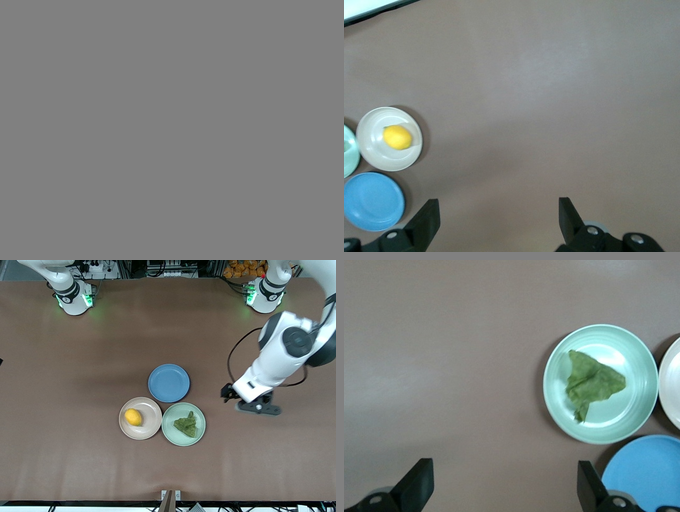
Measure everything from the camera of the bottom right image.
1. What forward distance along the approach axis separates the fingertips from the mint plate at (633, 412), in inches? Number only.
10.0
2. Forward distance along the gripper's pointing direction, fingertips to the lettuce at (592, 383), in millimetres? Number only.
242
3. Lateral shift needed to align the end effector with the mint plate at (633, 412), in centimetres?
20.2 right
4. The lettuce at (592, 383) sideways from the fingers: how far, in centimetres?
12.6 right
